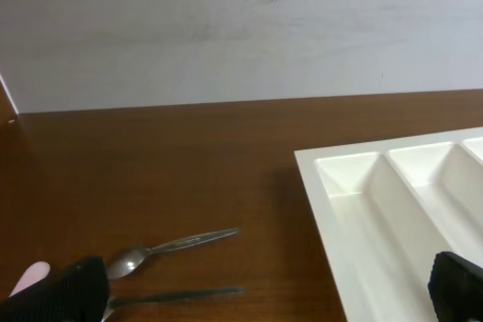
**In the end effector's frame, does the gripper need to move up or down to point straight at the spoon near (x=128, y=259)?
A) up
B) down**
B

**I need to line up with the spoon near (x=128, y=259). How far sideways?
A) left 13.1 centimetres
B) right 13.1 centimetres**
A

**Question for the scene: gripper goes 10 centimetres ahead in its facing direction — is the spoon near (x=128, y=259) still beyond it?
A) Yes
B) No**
A

